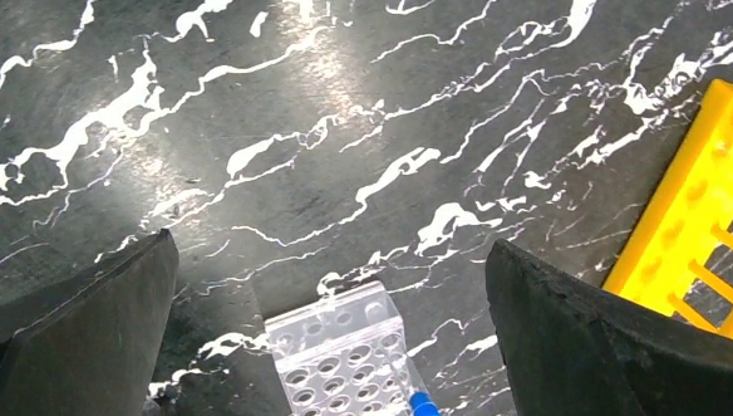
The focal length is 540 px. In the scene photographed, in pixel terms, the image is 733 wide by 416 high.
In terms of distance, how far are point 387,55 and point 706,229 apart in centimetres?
28.8

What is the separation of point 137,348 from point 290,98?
0.518 feet

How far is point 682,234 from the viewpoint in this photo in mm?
395

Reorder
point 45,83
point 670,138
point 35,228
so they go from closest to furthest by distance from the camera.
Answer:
point 45,83 → point 35,228 → point 670,138

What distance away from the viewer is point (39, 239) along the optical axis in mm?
247

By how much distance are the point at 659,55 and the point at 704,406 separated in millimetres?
306

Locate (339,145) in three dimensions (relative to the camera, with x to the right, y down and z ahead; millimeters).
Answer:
(-14, -32, 276)

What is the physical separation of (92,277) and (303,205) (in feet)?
0.603

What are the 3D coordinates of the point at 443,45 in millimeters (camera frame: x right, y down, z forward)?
(38, -80, 266)

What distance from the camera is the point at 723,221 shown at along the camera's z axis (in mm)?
407

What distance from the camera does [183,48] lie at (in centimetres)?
22.4

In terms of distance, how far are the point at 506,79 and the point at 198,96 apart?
159 mm

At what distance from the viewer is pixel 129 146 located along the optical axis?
23.8 centimetres

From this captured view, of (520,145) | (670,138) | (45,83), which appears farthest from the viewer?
(670,138)

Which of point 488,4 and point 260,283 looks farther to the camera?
point 260,283

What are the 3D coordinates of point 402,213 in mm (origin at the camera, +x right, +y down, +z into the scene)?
(20, 3, 315)

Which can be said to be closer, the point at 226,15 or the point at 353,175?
the point at 226,15

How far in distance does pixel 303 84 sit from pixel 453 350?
0.777 ft

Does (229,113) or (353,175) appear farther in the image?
(353,175)

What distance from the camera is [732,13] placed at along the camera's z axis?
32.0 cm

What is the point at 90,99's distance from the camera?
0.727ft

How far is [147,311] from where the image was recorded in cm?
12.6

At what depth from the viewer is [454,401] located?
0.436 meters
